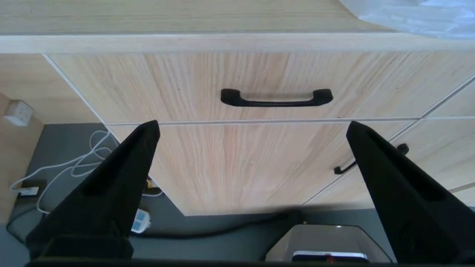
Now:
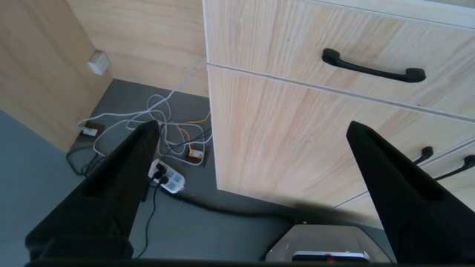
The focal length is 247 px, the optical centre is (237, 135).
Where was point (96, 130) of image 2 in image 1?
[36, 188]
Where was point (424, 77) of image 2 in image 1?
[331, 97]
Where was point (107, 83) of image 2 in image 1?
[38, 132]
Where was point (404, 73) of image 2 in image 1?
[312, 95]
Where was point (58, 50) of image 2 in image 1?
out of view
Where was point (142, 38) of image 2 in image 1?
[59, 79]
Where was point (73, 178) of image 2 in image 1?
[21, 249]
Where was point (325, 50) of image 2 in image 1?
[222, 90]
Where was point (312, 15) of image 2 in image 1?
[191, 64]
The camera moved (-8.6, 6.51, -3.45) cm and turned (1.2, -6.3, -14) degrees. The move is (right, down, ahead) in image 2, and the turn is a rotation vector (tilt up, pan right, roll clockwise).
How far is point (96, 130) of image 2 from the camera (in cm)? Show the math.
In image 1: (36, 188)
Lens distortion: small
With the camera's turn undone = (36, 188) rotated by (-1.2, 6.3, 14) degrees = (70, 146)
Disparity in x = 70 - 96 = -26 px
Pixels from centre = 70 - 237 = -167 px
Depth = (focal length * move right - pixels from centre * move ahead) / disparity = (247 * (-8.6) - (-167) * (-3.45)) / (-26) = (-2124.2 - 576.15) / (-26) = -2700.35 / (-26) = 103.9 cm
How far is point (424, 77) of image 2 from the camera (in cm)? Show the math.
In image 1: (331, 97)
Lens distortion: small
With the camera's turn undone = (331, 97) rotated by (-1.2, 6.3, 14) degrees = (369, 129)
Disparity in x = 369 - 424 = -55 px
Pixels from centre = 369 - 237 = 132 px
Depth = (focal length * move right - pixels from centre * move ahead) / disparity = (247 * (-8.6) - 132 * (-3.45)) / (-55) = (-2124.2 - (-455.4)) / (-55) = -1668.8 / (-55) = 30.3 cm
